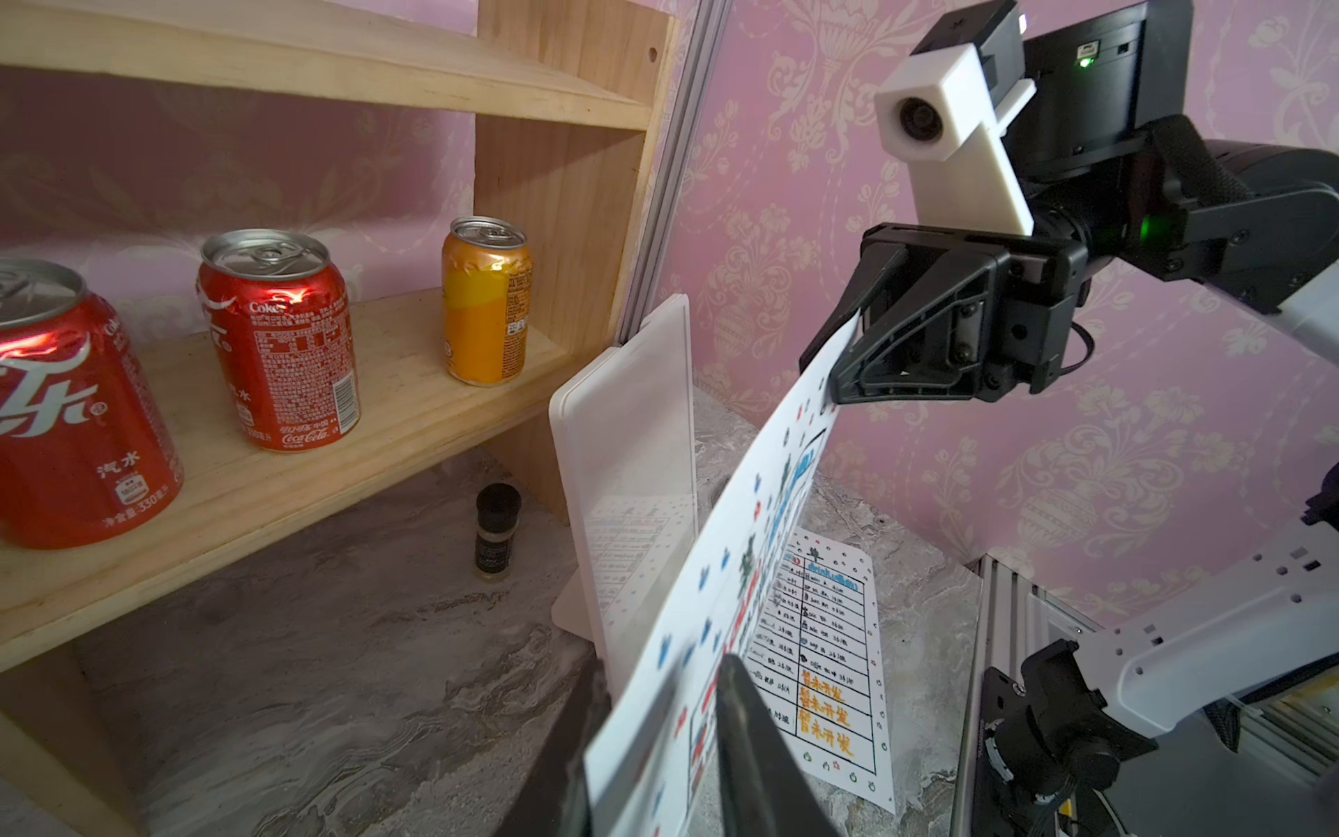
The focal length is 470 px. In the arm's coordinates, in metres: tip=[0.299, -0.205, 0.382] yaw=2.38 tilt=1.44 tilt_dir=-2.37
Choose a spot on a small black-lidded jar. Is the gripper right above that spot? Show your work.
Small black-lidded jar: pixel (499, 498)
Where the gripper would land: (665, 676)
Error right in the picture: about -0.097 m
Error up in the picture: about 0.279 m
Picture right, in the arm's axes = (cos(yaw), sin(yaw)) = (cos(2.38), sin(2.38)) = (-0.724, 0.690)
Picture up, in the arm's axes = (-sin(yaw), cos(yaw)) = (-0.690, -0.724)
Move = error right * picture right + error up * picture up = -0.097 * (-0.724, 0.690) + 0.279 * (-0.690, -0.724) = (-0.122, -0.269) m
Goal = tip + move = (0.299, -0.205) + (-0.122, -0.269) = (0.177, -0.474) m
Length of the move = sqrt((-0.122)^2 + (-0.269)^2) = 0.295 m
Lined up (within 0.02 m)? 0.295 >= 0.02, so no
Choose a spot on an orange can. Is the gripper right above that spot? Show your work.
Orange can: pixel (485, 254)
Where the gripper would land: (665, 676)
Error right in the picture: about -0.119 m
Error up in the picture: about 0.280 m
Picture right, in the arm's axes = (cos(yaw), sin(yaw)) = (cos(2.38), sin(2.38)) = (-0.724, 0.690)
Picture up, in the arm's axes = (-sin(yaw), cos(yaw)) = (-0.690, -0.724)
Move = error right * picture right + error up * picture up = -0.119 * (-0.724, 0.690) + 0.280 * (-0.690, -0.724) = (-0.107, -0.285) m
Goal = tip + move = (0.299, -0.205) + (-0.107, -0.285) = (0.192, -0.490) m
Length of the move = sqrt((-0.107)^2 + (-0.285)^2) = 0.304 m
Lined up (within 0.02 m)? 0.304 >= 0.02, so no
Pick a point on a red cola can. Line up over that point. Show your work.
Red cola can: pixel (272, 291)
Where the gripper would land: (665, 676)
Error right in the picture: about -0.195 m
Error up in the picture: about 0.178 m
Picture right, in the arm's axes = (cos(yaw), sin(yaw)) = (cos(2.38), sin(2.38)) = (-0.724, 0.690)
Picture up, in the arm's axes = (-sin(yaw), cos(yaw)) = (-0.690, -0.724)
Move = error right * picture right + error up * picture up = -0.195 * (-0.724, 0.690) + 0.178 * (-0.690, -0.724) = (0.018, -0.263) m
Goal = tip + move = (0.299, -0.205) + (0.018, -0.263) = (0.317, -0.468) m
Length of the move = sqrt(0.018^2 + (-0.263)^2) = 0.264 m
Lined up before the move (within 0.02 m)? 0.264 >= 0.02, so no
